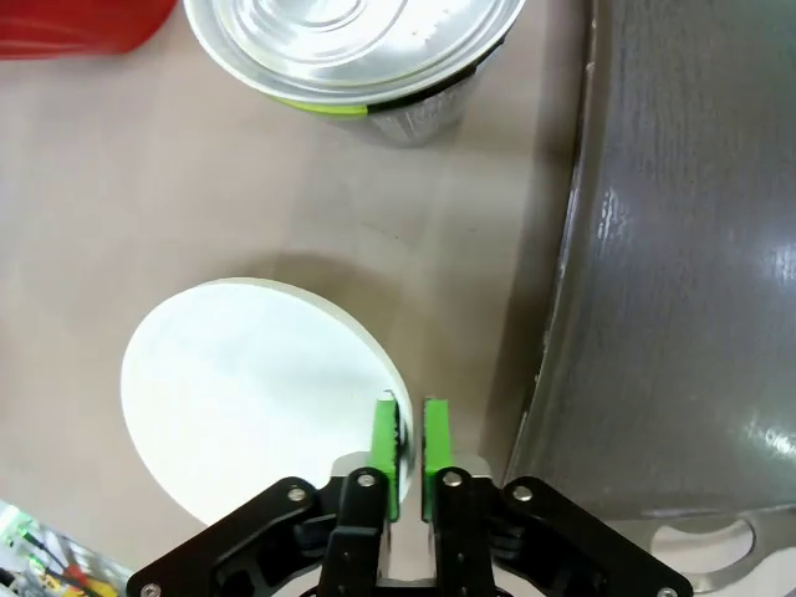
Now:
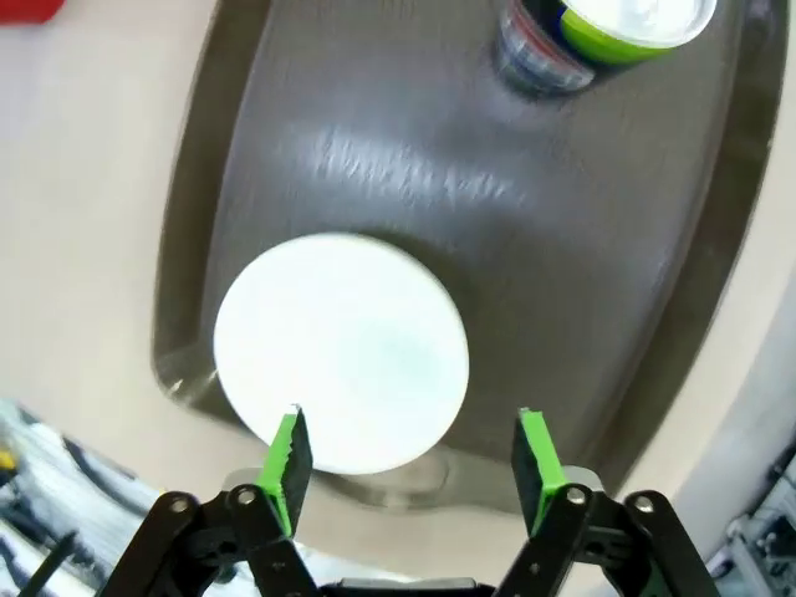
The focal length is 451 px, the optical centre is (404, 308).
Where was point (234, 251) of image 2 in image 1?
[588, 384]
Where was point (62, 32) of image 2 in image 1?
[184, 67]
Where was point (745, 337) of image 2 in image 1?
out of view
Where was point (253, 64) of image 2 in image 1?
[605, 133]
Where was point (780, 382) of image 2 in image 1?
out of view
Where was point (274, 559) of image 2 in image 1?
on the gripper
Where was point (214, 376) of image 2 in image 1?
hidden
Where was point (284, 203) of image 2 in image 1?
[655, 317]
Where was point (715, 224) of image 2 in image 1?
out of view
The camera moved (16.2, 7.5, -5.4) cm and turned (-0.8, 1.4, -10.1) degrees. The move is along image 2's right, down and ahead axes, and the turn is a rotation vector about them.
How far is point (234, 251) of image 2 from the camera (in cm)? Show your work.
In image 1: (588, 384)
Lens distortion: too large to triangulate
Depth: about 23.6 cm
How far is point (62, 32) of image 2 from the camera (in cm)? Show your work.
In image 1: (184, 67)
Lens distortion: too large to triangulate
Depth: about 20.3 cm
